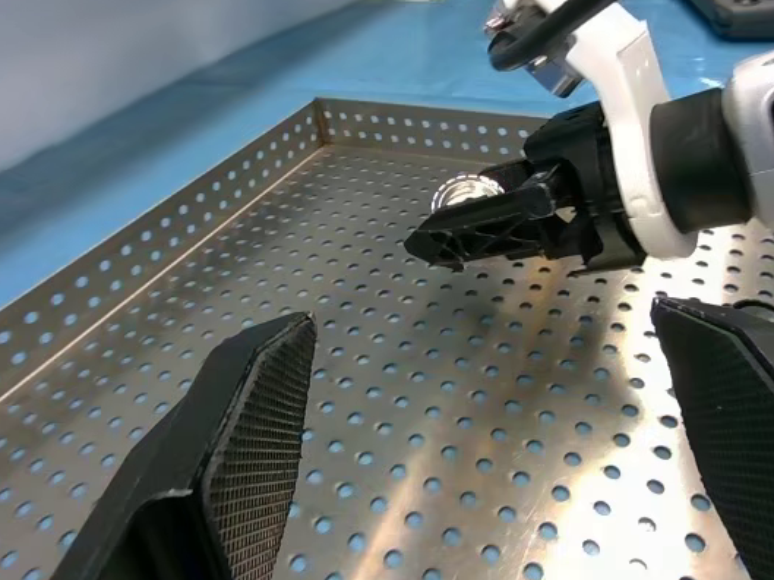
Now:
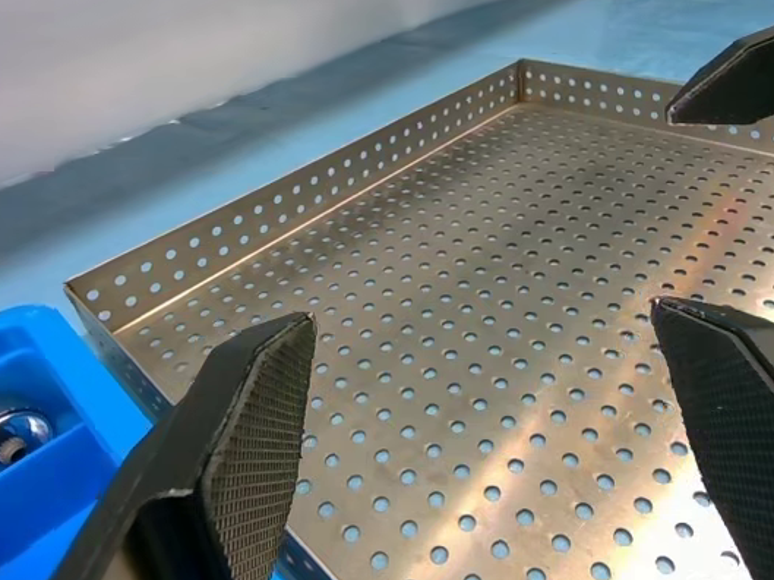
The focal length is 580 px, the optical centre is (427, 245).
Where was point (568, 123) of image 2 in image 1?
[378, 164]
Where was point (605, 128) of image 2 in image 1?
[417, 165]
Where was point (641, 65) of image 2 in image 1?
[452, 84]
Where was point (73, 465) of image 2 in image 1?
out of view
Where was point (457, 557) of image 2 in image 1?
out of view
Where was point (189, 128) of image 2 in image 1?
out of view
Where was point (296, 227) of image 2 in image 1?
[52, 357]
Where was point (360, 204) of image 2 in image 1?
[136, 309]
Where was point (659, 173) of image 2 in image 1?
hidden
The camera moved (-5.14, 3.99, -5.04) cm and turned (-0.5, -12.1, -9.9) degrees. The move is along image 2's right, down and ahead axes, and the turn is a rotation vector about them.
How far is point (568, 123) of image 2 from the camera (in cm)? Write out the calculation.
Same point in image 1: (378, 164)
Lens distortion: small
With the camera's turn undone = (378, 164) rotated by (0.5, 12.1, 9.9) degrees = (516, 162)
Parallax in x = 516 - 568 = -52 px
Pixels from centre = 516 - 427 = 89 px
Depth = (focal length · move right - pixels from centre · move ahead) / parallax = (580 · (-5.14) - 89 · (-5.04)) / (-52) = (-2981.2 - (-448.56)) / (-52) = -2532.64 / (-52) = 48.7 cm
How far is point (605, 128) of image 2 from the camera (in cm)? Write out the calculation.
Same point in image 1: (417, 165)
Lens distortion: small
With the camera's turn undone = (417, 165) rotated by (0.5, 12.1, 9.9) degrees = (555, 168)
Parallax in x = 555 - 605 = -50 px
Pixels from centre = 555 - 427 = 128 px
Depth = (focal length · move right - pixels from centre · move ahead) / parallax = (580 · (-5.14) - 128 · (-5.04)) / (-50) = (-2981.2 - (-645.12)) / (-50) = -2336.08 / (-50) = 46.7 cm
